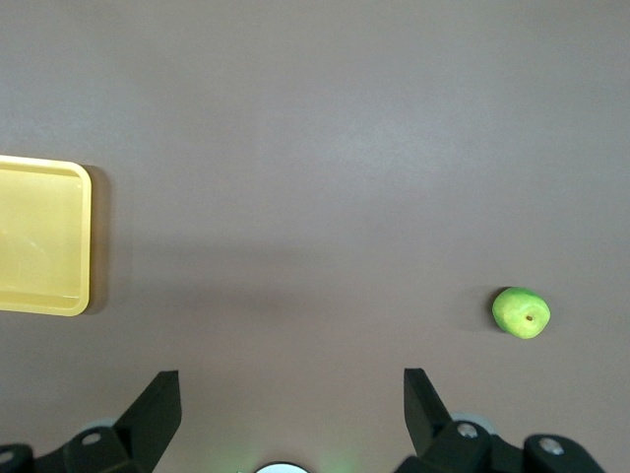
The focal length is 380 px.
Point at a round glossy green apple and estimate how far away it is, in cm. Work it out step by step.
Pixel: (522, 312)
Edge pixels: (510, 333), (531, 291)
Apparent size = sqrt((531 - 510)^2 + (333 - 291)^2) = 47 px
True size: about 7.7 cm
Distance from the camera = focal length * true size / apparent size = 380 * 7.7 / 47 = 62.3 cm
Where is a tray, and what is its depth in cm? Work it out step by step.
Pixel: (44, 192)
Edge pixels: (45, 160), (45, 313)
Apparent size = 313 - 160 = 153 px
True size: about 26.2 cm
Distance from the camera = focal length * true size / apparent size = 380 * 26.2 / 153 = 65.1 cm
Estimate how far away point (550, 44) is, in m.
0.609
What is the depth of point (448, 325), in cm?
67.3
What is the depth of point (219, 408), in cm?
70.1
